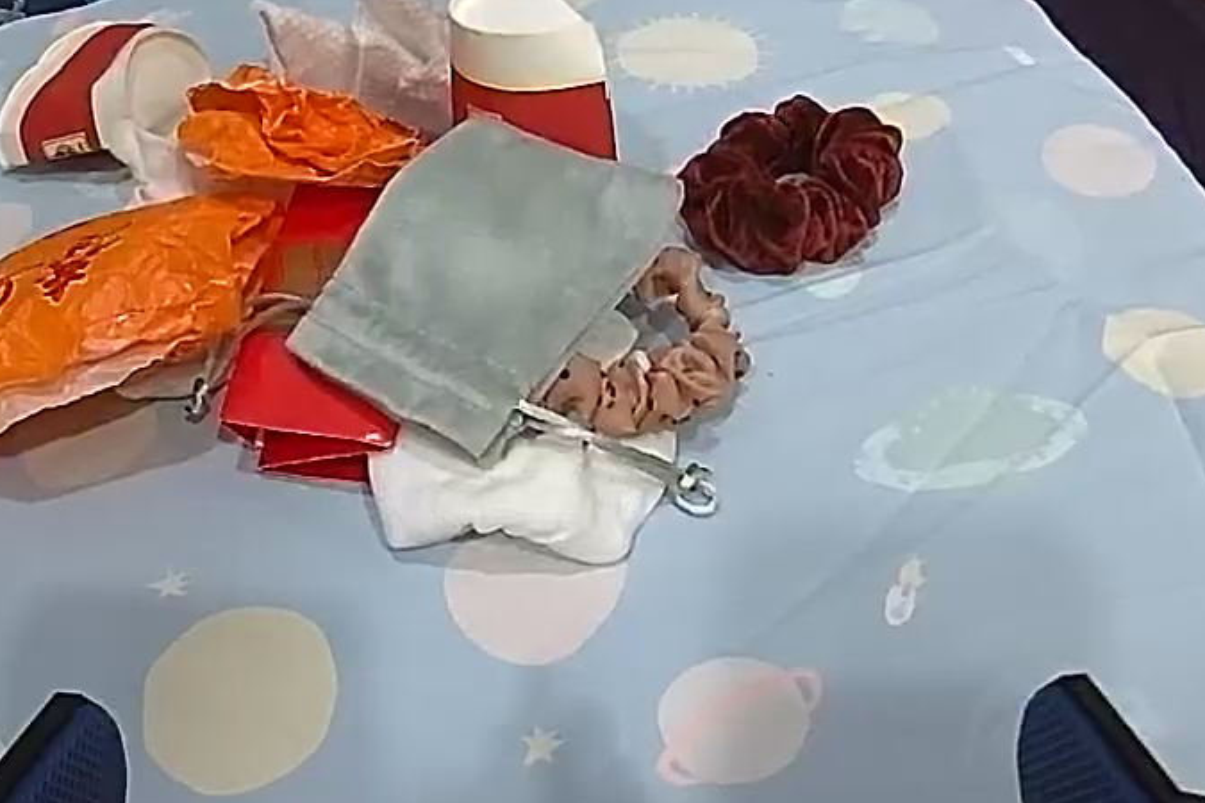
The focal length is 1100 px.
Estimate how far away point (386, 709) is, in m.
0.253
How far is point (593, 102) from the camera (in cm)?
31.8
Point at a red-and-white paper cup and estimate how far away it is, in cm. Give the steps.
Location: (523, 52)
Edge pixels: (452, 69), (604, 63)
Size in pixels = sqrt((604 - 452)**2 + (69 - 63)**2) = 152 px
Actual size ~ 4.5 cm
Distance = focal length * actual size / size in pixels = 1100 * 4.5 / 152 = 32.6 cm
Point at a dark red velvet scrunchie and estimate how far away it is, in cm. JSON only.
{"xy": [791, 190], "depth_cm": 33.8}
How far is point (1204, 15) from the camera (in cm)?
60.6
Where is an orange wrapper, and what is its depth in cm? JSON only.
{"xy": [97, 302], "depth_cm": 29.4}
